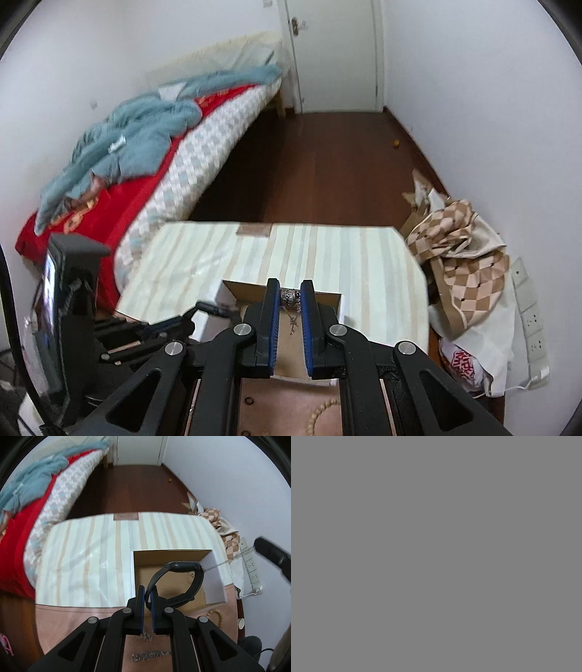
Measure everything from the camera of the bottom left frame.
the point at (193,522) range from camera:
34 cm
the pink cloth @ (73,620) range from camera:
18 cm
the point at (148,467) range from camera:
150 cm
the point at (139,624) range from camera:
7 cm
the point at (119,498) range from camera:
101 cm
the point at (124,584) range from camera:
23 cm
